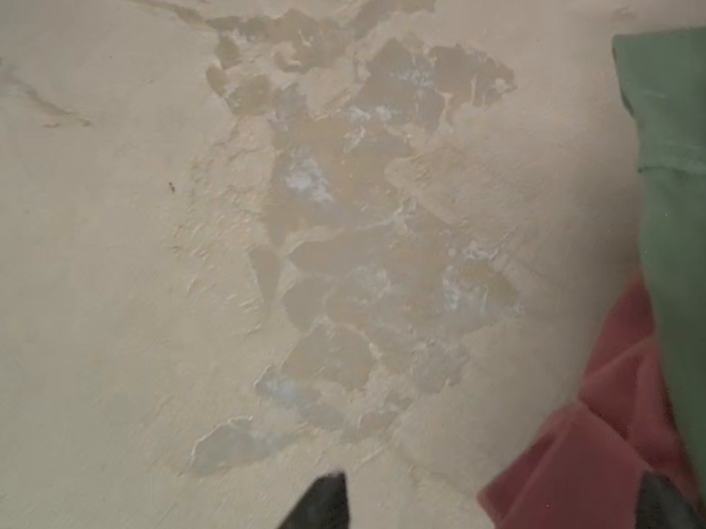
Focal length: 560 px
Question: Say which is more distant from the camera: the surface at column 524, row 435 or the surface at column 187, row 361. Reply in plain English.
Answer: the surface at column 187, row 361

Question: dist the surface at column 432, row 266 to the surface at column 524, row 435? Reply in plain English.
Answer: It comes to 0.061 meters.

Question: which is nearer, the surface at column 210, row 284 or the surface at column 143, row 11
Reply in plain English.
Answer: That's the surface at column 210, row 284.

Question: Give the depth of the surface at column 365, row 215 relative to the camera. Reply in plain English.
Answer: It's about 0.213 meters away.

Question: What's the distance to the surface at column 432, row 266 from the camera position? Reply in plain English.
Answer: Maybe 0.201 meters.

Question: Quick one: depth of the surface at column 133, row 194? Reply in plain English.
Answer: Estimated at 0.240 meters.

